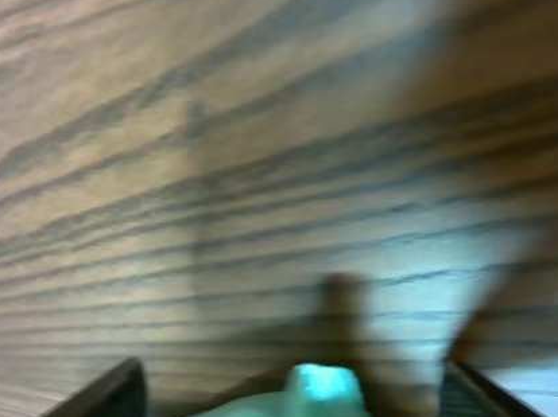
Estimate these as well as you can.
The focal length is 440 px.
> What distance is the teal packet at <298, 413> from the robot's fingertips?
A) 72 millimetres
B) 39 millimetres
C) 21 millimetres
C)
